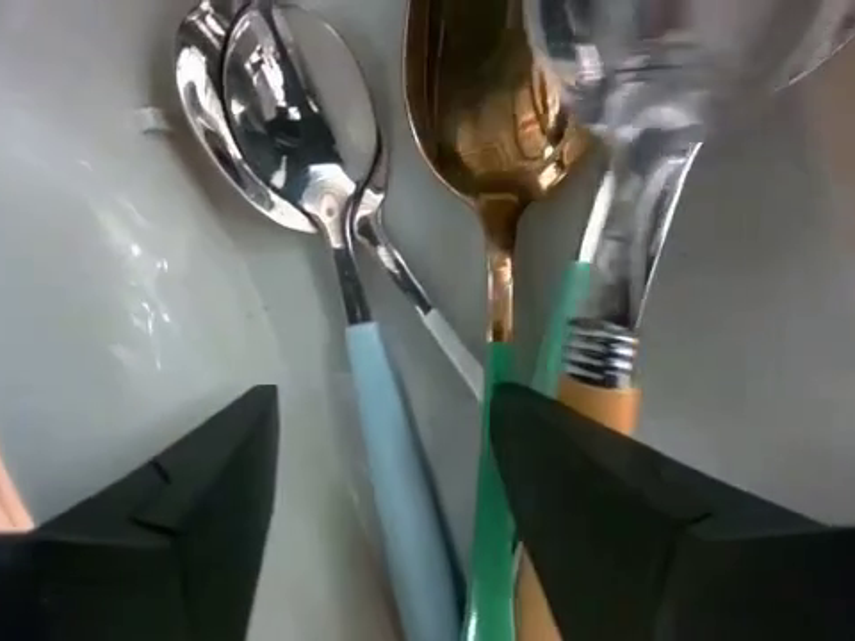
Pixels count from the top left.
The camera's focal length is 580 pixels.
**To bring the green handle at (496, 428) into the middle of the view after focusing on the light-blue handle at (357, 339), should I tell the operator to pan left or right?**
right

**A puck slides from the orange handle at (615, 251) horizontally toward the right border of the image. Will it go over the image's central vertical line?**
no

**Sweeping upward from the bottom border of the picture, would the orange handle at (615, 251) be reached after the green handle at (496, 428)?**
yes

**If a gradient fades the image to black at its bottom edge, which of the green handle at (496, 428) or the orange handle at (615, 251) would be dimmed more?**
the green handle

**Of the orange handle at (615, 251) or the light-blue handle at (357, 339), which would a right-moving sweep hit last?**
the orange handle

